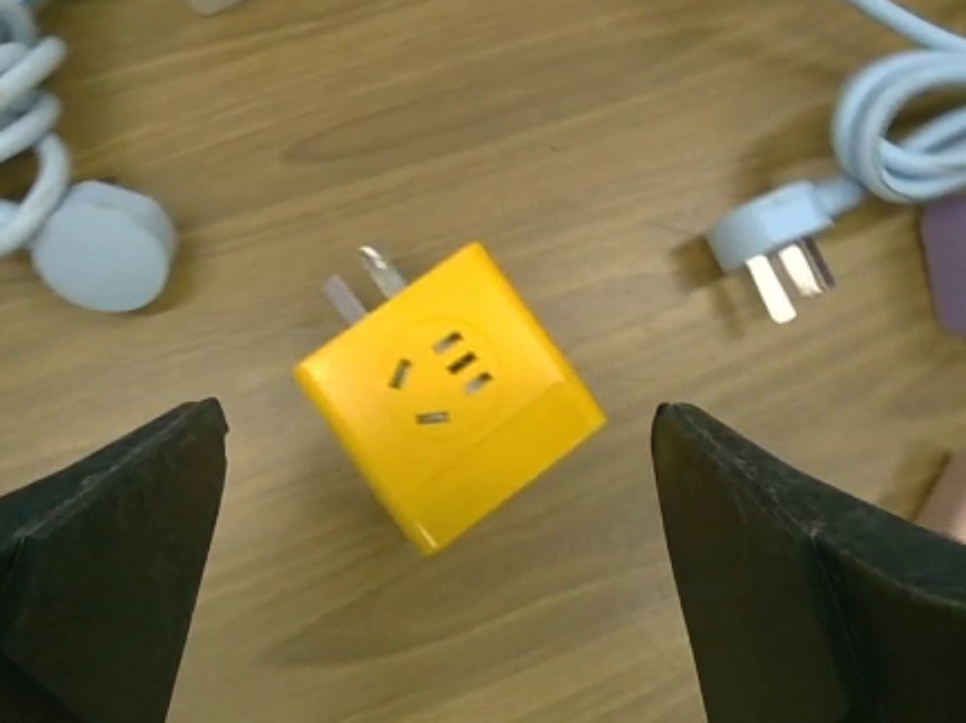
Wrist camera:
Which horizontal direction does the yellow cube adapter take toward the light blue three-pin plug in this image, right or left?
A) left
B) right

B) right

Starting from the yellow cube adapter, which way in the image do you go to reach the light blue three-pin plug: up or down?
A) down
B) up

B) up

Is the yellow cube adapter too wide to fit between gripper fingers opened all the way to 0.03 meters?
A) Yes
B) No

A) Yes

